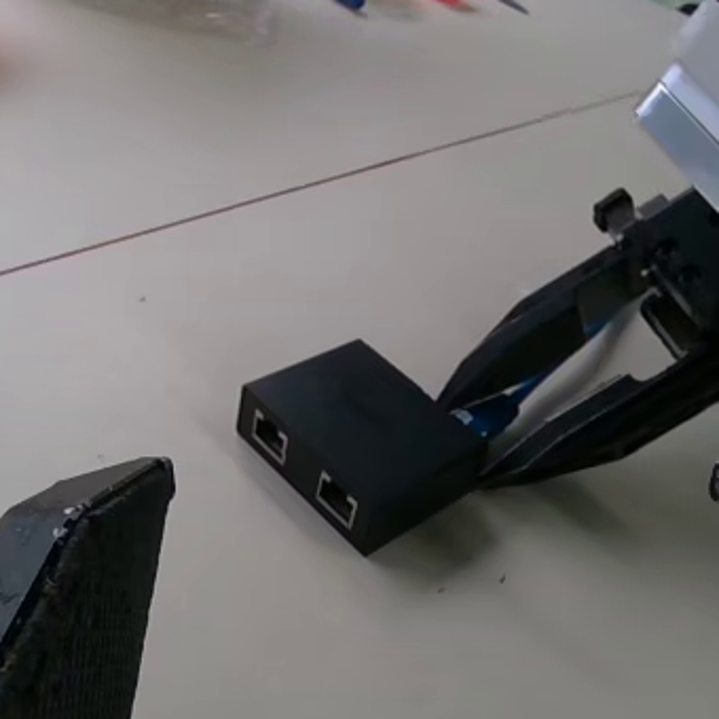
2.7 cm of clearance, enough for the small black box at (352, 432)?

No

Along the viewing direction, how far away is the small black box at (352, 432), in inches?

8.9

